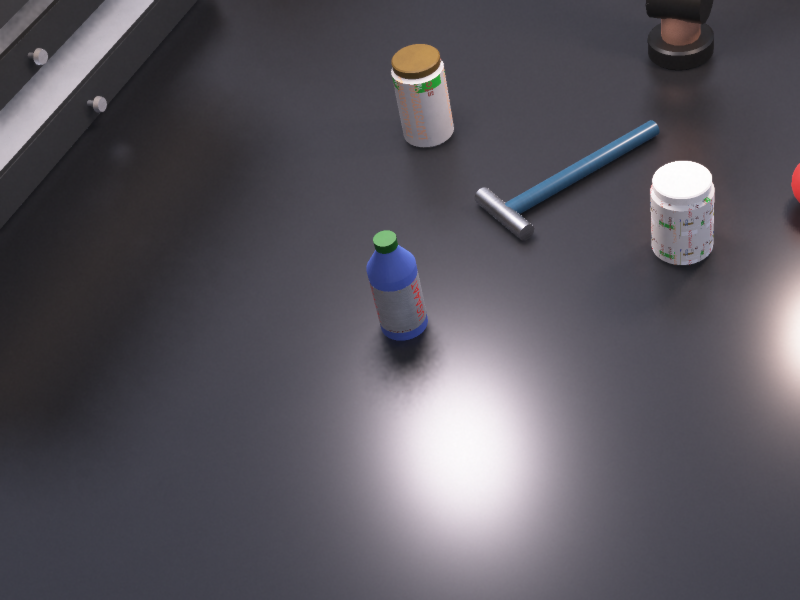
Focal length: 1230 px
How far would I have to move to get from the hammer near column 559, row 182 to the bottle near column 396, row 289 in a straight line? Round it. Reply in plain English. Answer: The segment joining the hammer near column 559, row 182 and the bottle near column 396, row 289 has a length of 0.4 m.
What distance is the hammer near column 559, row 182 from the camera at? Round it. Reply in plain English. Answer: Measured from the camera, the hammer near column 559, row 182 is 1.8 m away.
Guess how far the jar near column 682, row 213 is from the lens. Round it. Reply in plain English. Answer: The depth of the jar near column 682, row 213 is 1.6 m.
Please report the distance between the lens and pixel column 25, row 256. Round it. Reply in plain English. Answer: The distance between the camera and pixel column 25, row 256 comes out to 1.9 m.
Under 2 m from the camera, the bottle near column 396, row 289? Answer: Yep
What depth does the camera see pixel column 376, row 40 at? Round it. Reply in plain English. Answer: From the viewpoint of this photo, pixel column 376, row 40 is 2.2 m away.
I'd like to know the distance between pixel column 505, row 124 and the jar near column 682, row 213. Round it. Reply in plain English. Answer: Going straight from pixel column 505, row 124 to the jar near column 682, row 213 covers 0.4 m.
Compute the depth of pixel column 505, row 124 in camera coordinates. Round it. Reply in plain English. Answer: The picture puts pixel column 505, row 124 at a depth of 2.0 m.
